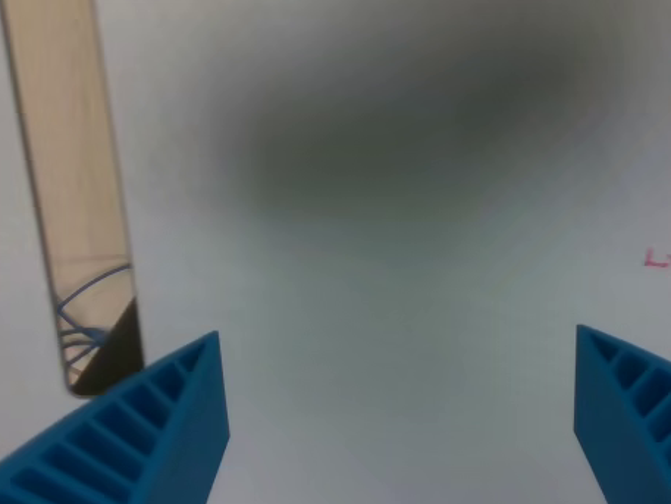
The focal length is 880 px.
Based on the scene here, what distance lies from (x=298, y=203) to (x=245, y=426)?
97 mm

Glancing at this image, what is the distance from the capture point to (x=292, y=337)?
342 millimetres

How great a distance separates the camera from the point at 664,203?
0.316m

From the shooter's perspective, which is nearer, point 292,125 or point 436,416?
point 292,125

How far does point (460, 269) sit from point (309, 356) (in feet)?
0.224

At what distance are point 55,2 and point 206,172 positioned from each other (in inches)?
2.87

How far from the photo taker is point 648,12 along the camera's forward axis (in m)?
0.294

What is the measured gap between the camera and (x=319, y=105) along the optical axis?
310 millimetres

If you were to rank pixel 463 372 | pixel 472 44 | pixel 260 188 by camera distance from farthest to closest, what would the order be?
1. pixel 463 372
2. pixel 260 188
3. pixel 472 44

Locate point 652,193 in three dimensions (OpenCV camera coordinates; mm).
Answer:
(114, -21, 315)

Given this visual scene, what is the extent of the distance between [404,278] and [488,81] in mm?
78

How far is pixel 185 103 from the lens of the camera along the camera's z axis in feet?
1.027

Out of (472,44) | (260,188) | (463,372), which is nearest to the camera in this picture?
(472,44)

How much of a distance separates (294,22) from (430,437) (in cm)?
16.8

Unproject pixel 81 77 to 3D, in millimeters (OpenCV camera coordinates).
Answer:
(-86, -59, 314)

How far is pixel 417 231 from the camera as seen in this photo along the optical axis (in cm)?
32.5

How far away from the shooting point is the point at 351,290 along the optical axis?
0.334 metres

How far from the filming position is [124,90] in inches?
12.31

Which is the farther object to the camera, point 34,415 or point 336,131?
point 34,415

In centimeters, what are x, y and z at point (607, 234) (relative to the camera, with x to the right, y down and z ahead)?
(10.0, -0.7, 32.1)

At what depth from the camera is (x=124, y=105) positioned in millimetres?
315

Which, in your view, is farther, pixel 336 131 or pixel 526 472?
pixel 526 472

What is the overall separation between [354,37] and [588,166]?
9.4 centimetres
